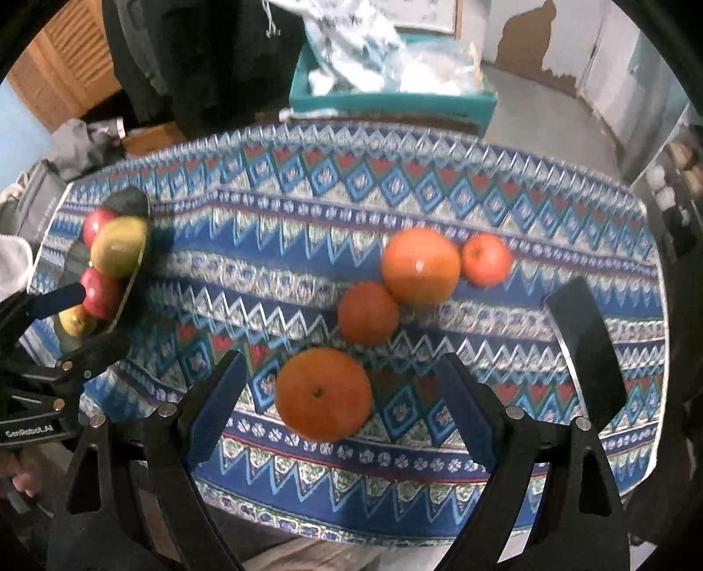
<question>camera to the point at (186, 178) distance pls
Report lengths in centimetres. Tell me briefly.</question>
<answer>30.3 cm from the camera.</answer>
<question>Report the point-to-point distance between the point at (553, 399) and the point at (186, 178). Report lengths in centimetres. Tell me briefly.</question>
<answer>They're about 49.1 cm apart.</answer>
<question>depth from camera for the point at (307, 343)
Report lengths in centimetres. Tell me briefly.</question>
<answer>Maybe 22.1 cm.</answer>
